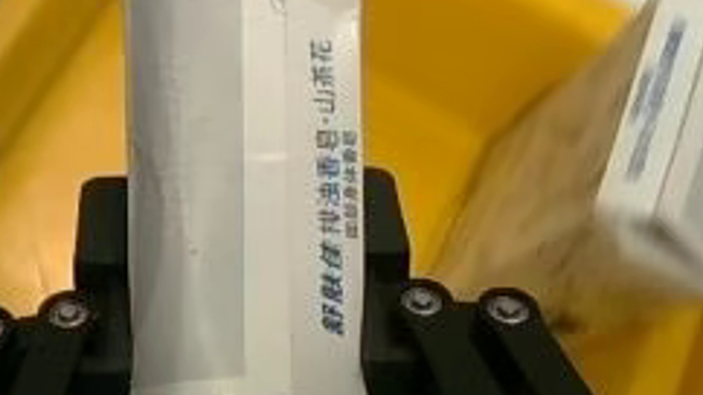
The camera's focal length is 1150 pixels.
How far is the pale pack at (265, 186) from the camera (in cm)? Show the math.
Actual size ≈ 3.2 cm
Opposite edges: (130, 188), (363, 186)
Apparent size = sqrt((363 - 130)^2 + (188 - 186)^2) = 233 px
Distance from the camera = focal length * actual size / apparent size = 1150 * 3.2 / 233 = 15.8 cm
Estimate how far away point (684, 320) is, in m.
0.258
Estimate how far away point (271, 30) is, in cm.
15.8
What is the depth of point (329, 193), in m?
0.155
